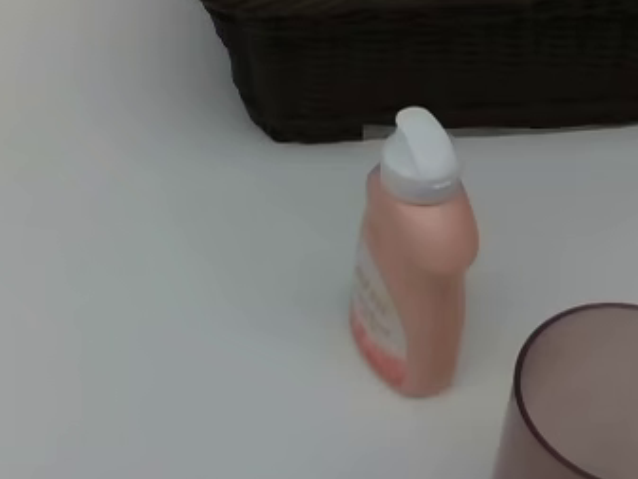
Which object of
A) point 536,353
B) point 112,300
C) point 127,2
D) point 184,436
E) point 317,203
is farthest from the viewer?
point 127,2

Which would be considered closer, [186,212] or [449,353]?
[449,353]

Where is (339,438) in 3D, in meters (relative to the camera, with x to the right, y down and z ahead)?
(0.008, 0.078, 0.448)

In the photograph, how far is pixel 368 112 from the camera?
1.797 feet

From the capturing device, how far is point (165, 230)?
52.1 centimetres

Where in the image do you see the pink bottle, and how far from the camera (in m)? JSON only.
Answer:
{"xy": [413, 284], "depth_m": 0.418}

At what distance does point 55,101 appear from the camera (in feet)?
1.900

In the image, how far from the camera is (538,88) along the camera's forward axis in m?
0.544

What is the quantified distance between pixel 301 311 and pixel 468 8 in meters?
0.145

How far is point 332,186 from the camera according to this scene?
0.544 metres

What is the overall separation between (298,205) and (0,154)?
0.479 ft

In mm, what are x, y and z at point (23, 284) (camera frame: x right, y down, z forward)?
(-128, 20, 497)

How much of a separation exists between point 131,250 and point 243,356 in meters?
0.078

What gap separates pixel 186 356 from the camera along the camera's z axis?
473 mm

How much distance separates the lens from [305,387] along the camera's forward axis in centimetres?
46.5

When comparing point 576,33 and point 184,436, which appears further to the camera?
point 576,33

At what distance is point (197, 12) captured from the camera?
0.631 m

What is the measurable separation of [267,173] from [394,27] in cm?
9.6

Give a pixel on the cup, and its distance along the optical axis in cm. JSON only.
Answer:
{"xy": [616, 457], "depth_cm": 40.5}
